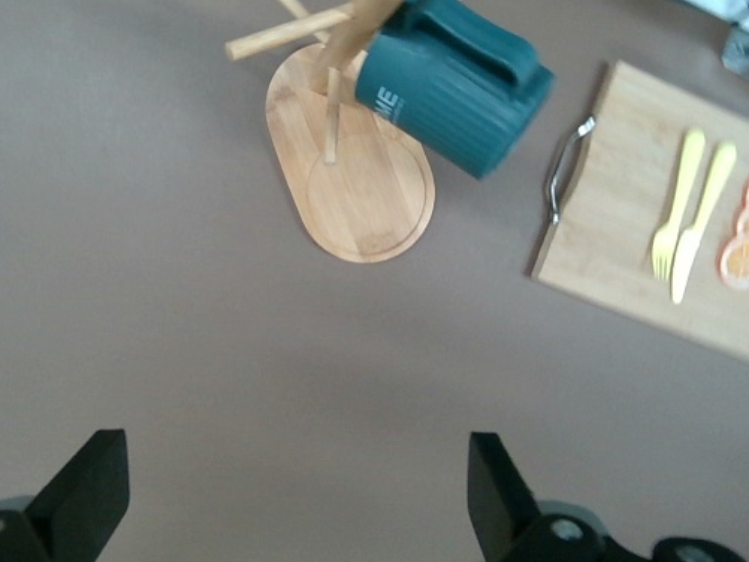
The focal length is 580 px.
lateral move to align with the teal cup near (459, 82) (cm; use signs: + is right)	+8.1
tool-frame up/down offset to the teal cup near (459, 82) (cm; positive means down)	-14.0
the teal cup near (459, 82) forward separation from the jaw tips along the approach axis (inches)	6.9
